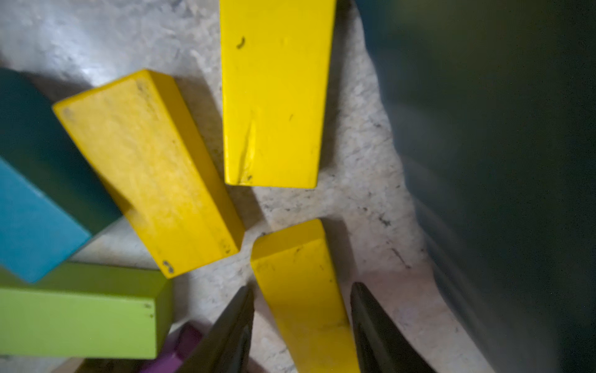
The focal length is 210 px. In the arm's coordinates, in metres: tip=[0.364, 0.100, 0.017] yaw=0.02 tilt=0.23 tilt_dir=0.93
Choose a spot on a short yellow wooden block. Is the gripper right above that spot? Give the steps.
Short yellow wooden block: at (300, 257)
Spot straight below the gripper: (301, 302)
Gap right in the image ≈ -0.002 m
Gap up in the image ≈ 0.029 m
Image right, in the arm's axes = (cos(yaw), sin(yaw)) = (cos(0.02), sin(0.02)) = (1.000, 0.020)
Image up, in the arm's axes = (-sin(yaw), cos(yaw)) = (-0.020, 1.000)
Move = gap right × image right + gap up × image up = -0.002 × (1.000, 0.020) + 0.029 × (-0.020, 1.000) = (-0.003, 0.029) m
New position = tip + move = (0.364, 0.100) + (-0.003, 0.029) = (0.361, 0.129) m
Length of the move = √((-0.003)² + 0.029²) = 0.029 m
Lined up (within 0.02 m)? 0.029 ≥ 0.02, so no
